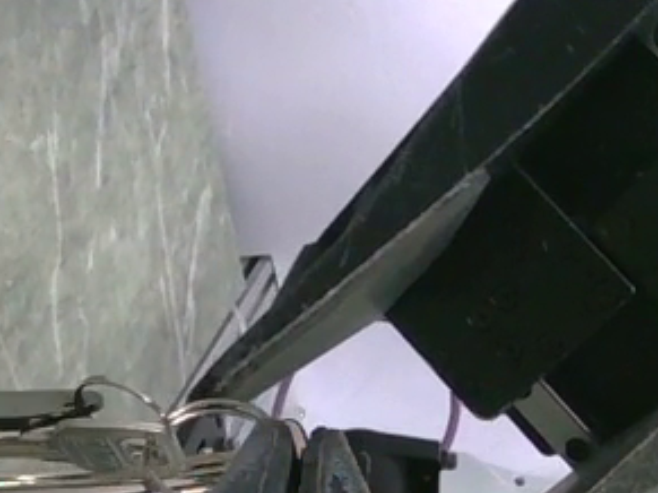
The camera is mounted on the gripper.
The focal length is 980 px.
**The spot at pixel x=408, y=451 further away than the spot at pixel x=202, y=152? Answer yes or no.**
No

**depth of the spot at pixel x=442, y=410 relative to the spot at pixel x=509, y=315, how much more
Measure in cm. Just the number.**
58.1

**Compare the depth of the spot at pixel x=89, y=485 and the spot at pixel x=23, y=245; which is closer to the camera?**
spot at pixel x=89, y=485

**The spot at pixel x=442, y=410 is how far from the spot at pixel x=23, y=245 (cm)? Just the number.**
45.8

